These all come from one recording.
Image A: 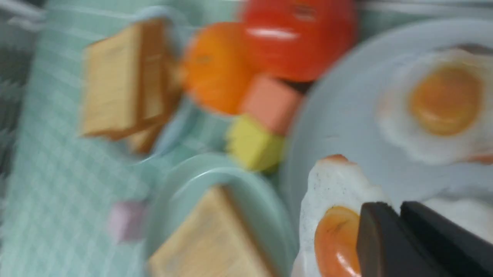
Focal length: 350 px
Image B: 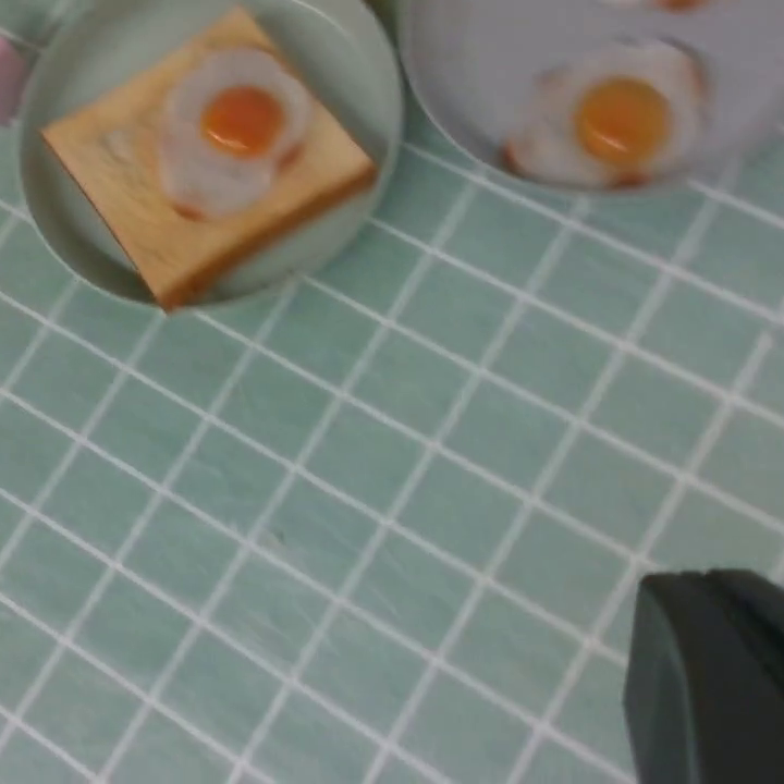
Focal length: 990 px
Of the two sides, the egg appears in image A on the right.
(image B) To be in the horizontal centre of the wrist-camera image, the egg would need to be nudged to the right.
